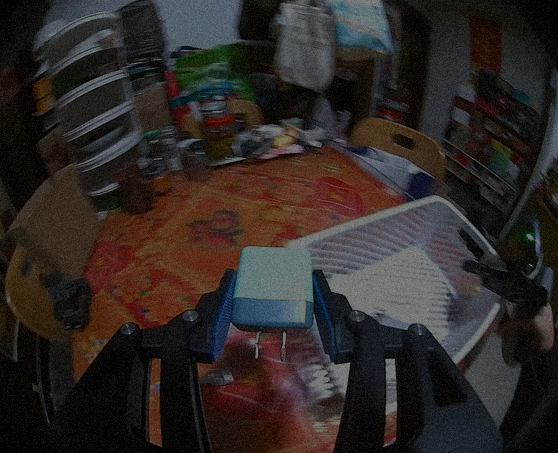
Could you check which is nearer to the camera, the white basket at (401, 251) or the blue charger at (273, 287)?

The blue charger

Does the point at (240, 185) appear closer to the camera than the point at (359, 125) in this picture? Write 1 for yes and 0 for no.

1

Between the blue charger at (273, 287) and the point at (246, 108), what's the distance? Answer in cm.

About 106.5 cm

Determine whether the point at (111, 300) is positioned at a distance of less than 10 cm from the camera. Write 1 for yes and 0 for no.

0

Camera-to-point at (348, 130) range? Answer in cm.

About 99.6 cm

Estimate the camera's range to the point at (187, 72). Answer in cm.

About 85.9 cm

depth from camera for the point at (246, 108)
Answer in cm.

About 97.4 cm

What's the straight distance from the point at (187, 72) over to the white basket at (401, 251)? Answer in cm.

About 118.9 cm

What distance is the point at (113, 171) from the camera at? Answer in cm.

About 49.8 cm

